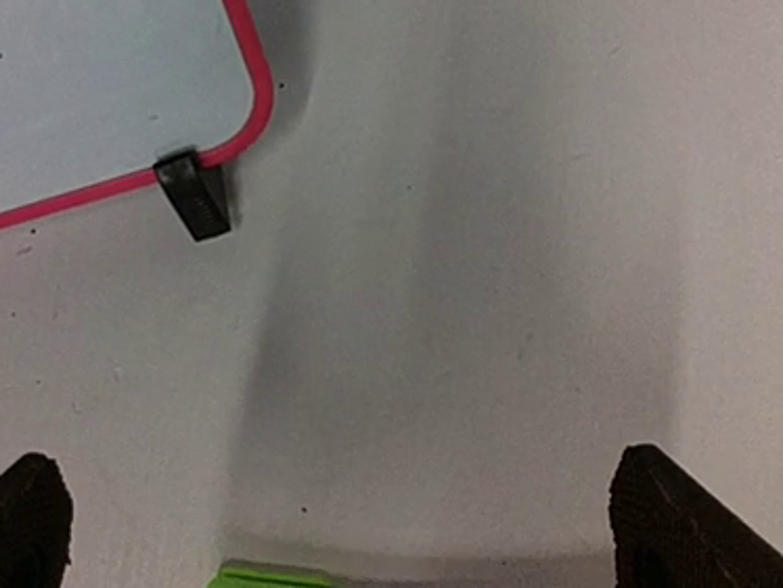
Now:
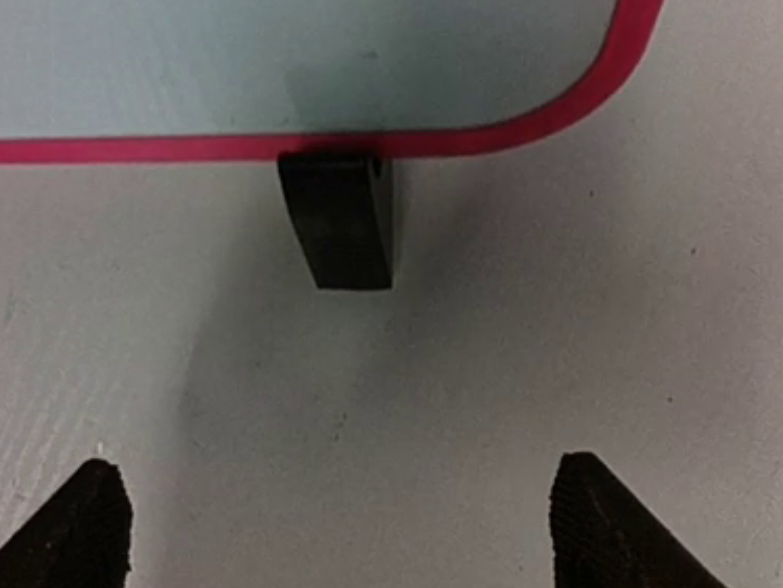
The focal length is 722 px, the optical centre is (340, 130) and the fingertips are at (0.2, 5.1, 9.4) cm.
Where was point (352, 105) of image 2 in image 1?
[168, 144]
